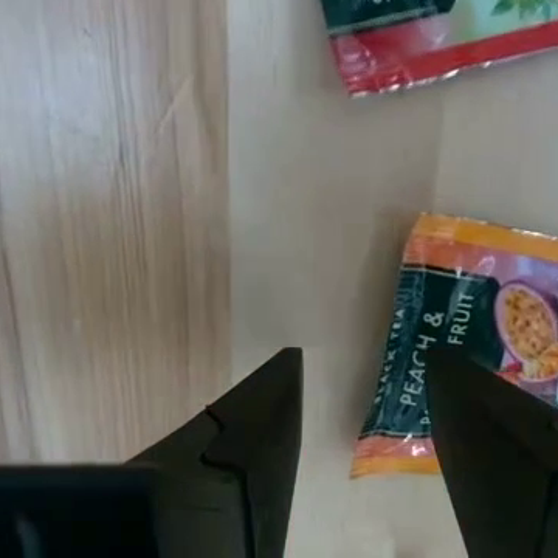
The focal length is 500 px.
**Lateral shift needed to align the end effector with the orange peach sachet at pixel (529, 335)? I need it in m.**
For the orange peach sachet at pixel (529, 335): 0.039m right.

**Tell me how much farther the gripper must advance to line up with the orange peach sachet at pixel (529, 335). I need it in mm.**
11mm forward.

